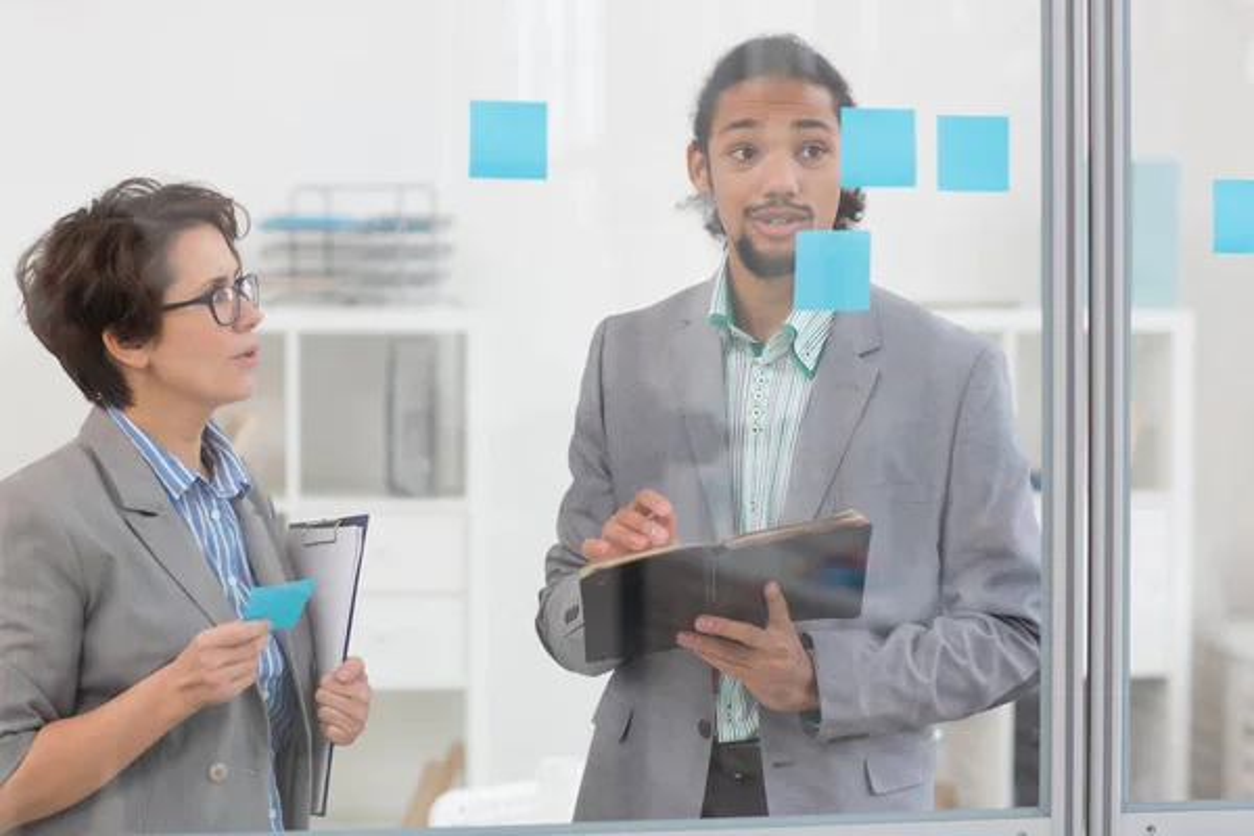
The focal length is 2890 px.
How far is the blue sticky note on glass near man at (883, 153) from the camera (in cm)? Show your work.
Endpoints: (878, 108), (878, 188)
Real span: about 8.1 cm
Apparent span = 188 - 108 = 80 px
Distance from the camera = focal length * real span / apparent span = 2890 * 8.1 / 80 = 292.6 cm
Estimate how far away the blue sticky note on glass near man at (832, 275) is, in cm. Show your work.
Endpoints: (832, 230), (832, 311)
Real span: about 8.3 cm
Apparent span = 311 - 230 = 81 px
Distance from the camera = focal length * real span / apparent span = 2890 * 8.3 / 81 = 296.1 cm
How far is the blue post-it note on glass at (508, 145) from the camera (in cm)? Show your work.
Endpoints: (508, 100), (508, 179)
Real span: about 7.9 cm
Apparent span = 179 - 100 = 79 px
Distance from the camera = focal length * real span / apparent span = 2890 * 7.9 / 79 = 289.0 cm
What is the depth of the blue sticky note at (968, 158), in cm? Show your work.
Endpoints: (973, 115), (973, 191)
Real span: about 7.7 cm
Apparent span = 191 - 115 = 76 px
Distance from the camera = focal length * real span / apparent span = 2890 * 7.7 / 76 = 292.8 cm
